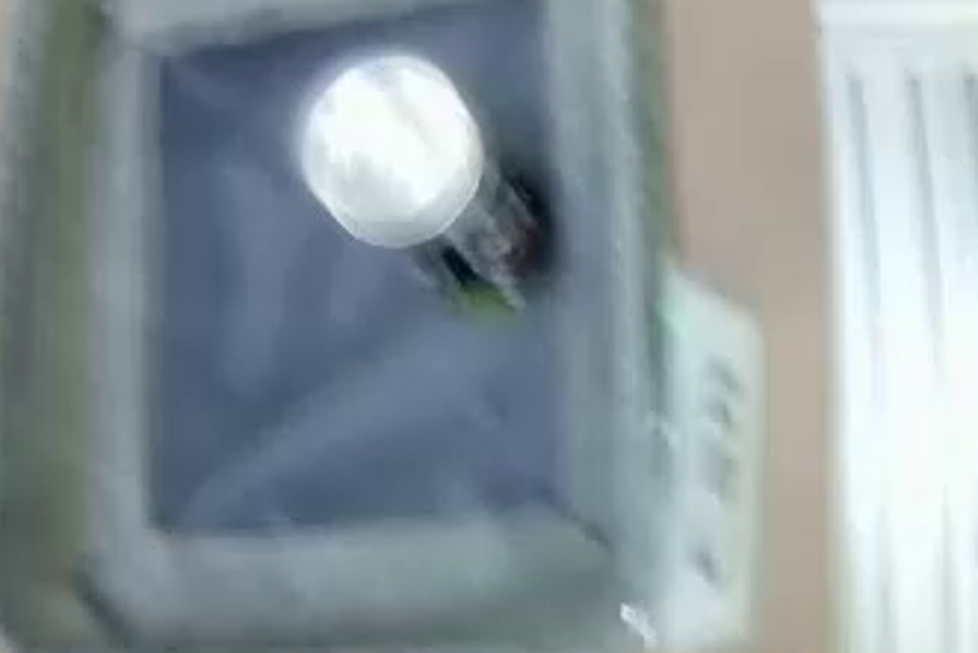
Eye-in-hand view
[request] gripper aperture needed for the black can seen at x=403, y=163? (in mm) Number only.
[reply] 41
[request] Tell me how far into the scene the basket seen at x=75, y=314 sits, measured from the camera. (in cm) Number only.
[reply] 37.8
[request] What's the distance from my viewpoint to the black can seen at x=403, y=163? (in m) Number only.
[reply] 0.266
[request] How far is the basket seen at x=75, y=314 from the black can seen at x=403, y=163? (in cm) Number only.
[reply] 18.6
